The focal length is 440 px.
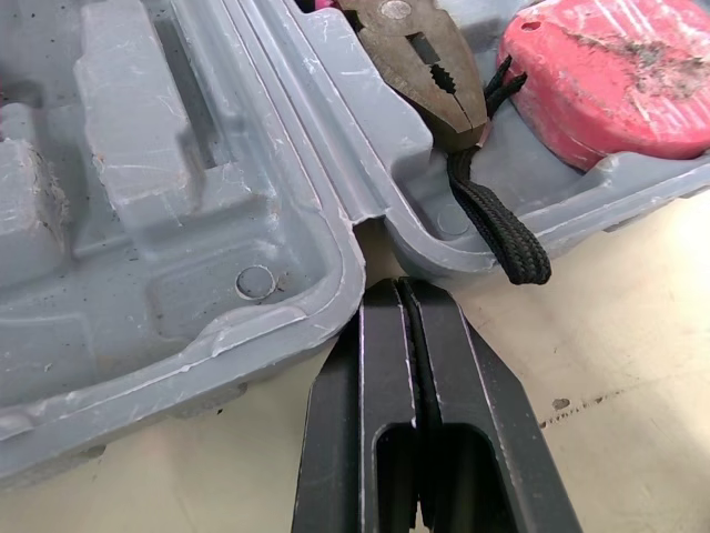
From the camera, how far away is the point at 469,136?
0.104m

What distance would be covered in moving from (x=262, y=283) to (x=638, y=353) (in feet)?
0.294

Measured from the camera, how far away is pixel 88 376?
8.4cm

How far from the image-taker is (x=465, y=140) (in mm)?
104

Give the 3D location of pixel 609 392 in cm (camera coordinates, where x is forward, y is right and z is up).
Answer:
(9.8, 5.7, -2.9)

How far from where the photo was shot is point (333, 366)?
0.070 metres

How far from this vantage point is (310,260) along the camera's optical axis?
0.283 feet

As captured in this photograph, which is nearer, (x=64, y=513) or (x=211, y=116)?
(x=64, y=513)

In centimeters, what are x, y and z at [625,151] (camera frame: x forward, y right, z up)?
(10.2, 6.3, 2.7)

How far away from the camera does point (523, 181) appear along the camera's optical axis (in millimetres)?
108

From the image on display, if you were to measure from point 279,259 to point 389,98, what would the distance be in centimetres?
4.8

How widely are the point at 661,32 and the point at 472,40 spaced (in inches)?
1.88

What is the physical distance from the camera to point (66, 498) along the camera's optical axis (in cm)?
7.9

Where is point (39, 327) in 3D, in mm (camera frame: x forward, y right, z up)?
(85, -64, -12)

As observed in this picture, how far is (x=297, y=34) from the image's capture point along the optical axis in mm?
106

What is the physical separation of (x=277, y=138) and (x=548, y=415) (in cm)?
8.5

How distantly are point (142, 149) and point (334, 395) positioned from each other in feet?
0.225

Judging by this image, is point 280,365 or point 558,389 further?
point 558,389

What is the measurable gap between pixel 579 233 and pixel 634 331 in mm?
36

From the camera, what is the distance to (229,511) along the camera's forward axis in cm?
8.1
